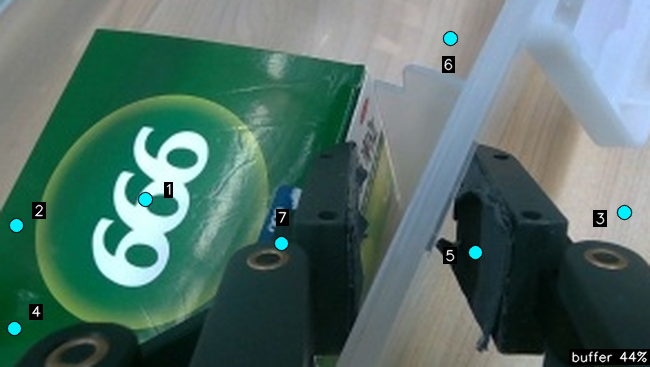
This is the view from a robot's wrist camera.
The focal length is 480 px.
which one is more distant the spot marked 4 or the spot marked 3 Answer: The spot marked 3
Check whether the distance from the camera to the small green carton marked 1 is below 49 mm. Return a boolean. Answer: False
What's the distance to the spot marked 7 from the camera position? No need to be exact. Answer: 79 mm
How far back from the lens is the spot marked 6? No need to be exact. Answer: 207 mm
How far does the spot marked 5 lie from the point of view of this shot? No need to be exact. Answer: 91 mm
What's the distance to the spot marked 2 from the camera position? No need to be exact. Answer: 119 mm
